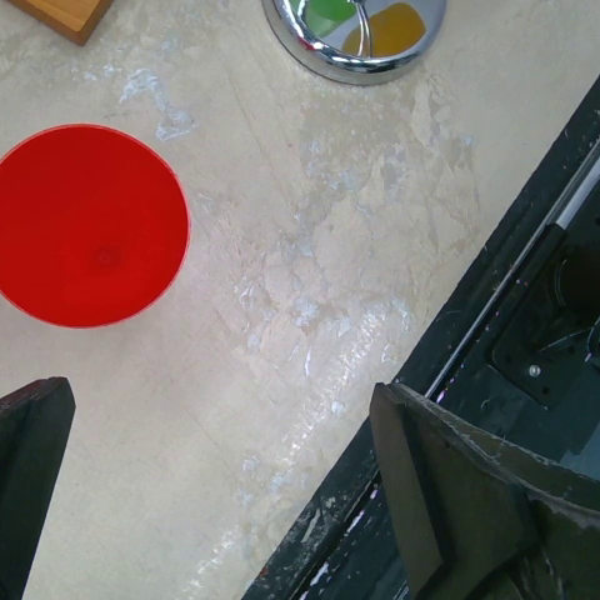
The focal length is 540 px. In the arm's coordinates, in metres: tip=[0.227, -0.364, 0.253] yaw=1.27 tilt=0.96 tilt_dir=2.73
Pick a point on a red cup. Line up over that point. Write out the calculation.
Red cup: at (83, 211)
Spot straight below the gripper: (183, 374)
Offset right in the image ≈ -0.058 m
Offset up in the image ≈ 0.086 m
Image right, in the arm's axes = (cos(yaw), sin(yaw)) = (cos(1.27), sin(1.27)) = (0.296, 0.955)
Image up, in the arm's axes = (-sin(yaw), cos(yaw)) = (-0.955, 0.296)
Move = offset right × image right + offset up × image up = -0.058 × (0.296, 0.955) + 0.086 × (-0.955, 0.296) = (-0.099, -0.030) m
Target = tip + move = (0.227, -0.364) + (-0.099, -0.030) = (0.128, -0.394) m
Length of the move = √((-0.099)² + (-0.030)²) = 0.103 m
Lined up to begin with (within 0.02 m)? 0.103 ≥ 0.02, so no
